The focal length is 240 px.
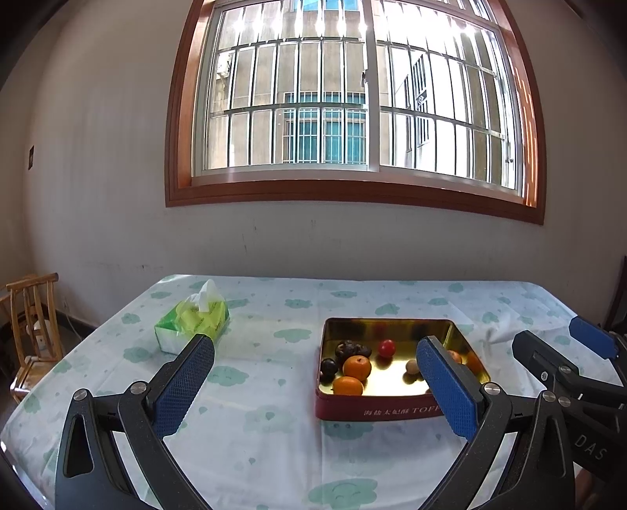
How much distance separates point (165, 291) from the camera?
574 mm

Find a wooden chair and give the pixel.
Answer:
(33, 330)

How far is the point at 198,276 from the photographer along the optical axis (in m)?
0.682

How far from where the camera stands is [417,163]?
2.862 feet

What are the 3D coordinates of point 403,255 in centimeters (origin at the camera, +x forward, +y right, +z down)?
(76.7, 29.2, -3.3)

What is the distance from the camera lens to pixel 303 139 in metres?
0.880

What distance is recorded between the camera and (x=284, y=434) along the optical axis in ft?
0.760

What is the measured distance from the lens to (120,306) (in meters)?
0.937

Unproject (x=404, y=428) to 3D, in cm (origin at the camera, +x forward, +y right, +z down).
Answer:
(23.2, 10.9, 20.0)

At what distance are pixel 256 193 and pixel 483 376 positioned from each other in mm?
750

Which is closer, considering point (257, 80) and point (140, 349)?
point (140, 349)

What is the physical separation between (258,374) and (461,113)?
47.63 inches

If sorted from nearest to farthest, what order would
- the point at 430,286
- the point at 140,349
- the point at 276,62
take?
the point at 140,349, the point at 430,286, the point at 276,62

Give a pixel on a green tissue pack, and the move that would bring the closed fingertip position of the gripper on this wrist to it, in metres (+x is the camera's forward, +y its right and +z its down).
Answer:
[192, 322], offset (0.226, -0.203, 0.059)

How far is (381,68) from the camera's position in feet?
2.427

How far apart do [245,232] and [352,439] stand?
696 mm

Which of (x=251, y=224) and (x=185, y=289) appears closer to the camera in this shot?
(x=185, y=289)

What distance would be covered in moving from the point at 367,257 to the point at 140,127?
3.392ft

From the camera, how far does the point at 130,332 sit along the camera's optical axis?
38.1 centimetres
